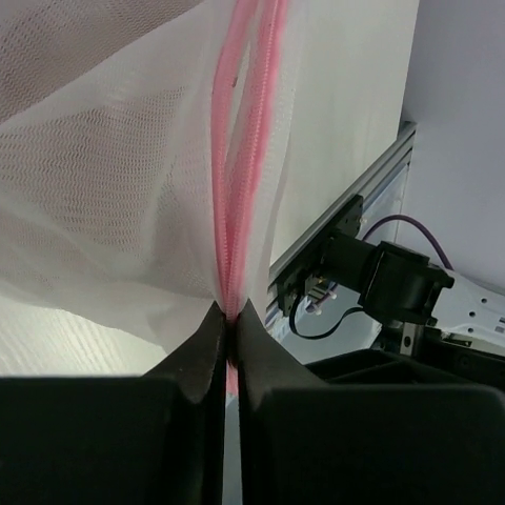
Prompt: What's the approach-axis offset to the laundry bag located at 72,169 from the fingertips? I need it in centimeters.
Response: 9.1

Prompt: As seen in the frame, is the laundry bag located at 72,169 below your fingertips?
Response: no

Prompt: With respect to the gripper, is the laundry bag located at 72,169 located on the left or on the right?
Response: left

